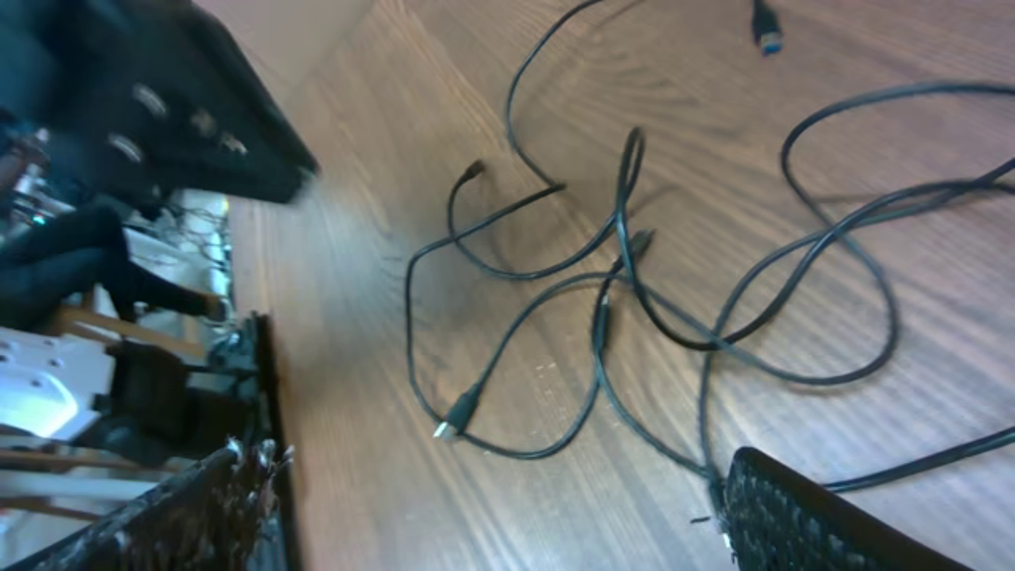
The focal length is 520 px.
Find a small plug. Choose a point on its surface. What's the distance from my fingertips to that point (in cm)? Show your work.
Where the fingertips would meet: pixel (501, 472), depth: about 9.5 cm
Small plug: pixel (463, 410), depth: about 40.2 cm
Ahead = object depth - fingertip depth = 40.2 - 9.5 = 30.7 cm
Right of the fingertips: about -3.0 cm
Down from the fingertips: about 6.4 cm
Total distance = sqrt(ahead^2 + right^2 + down^2) = sqrt(30.7^2 + (-3.0)^2 + 6.4^2) = 31.5 cm
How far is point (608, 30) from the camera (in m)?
0.474
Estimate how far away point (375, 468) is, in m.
0.435
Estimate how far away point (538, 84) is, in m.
0.501
